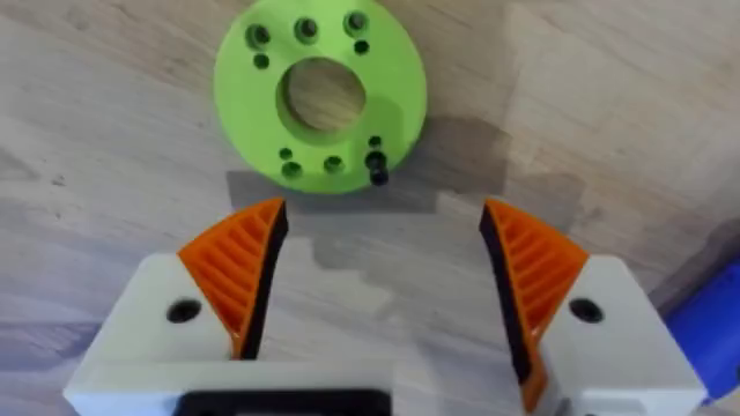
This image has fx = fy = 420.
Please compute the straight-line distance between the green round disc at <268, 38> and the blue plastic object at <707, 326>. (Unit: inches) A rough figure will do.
Around 11 inches, point to point.
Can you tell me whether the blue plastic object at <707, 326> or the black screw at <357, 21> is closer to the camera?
The closer one is the black screw.
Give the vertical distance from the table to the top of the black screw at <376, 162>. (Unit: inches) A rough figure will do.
Its top is 1 inch up.
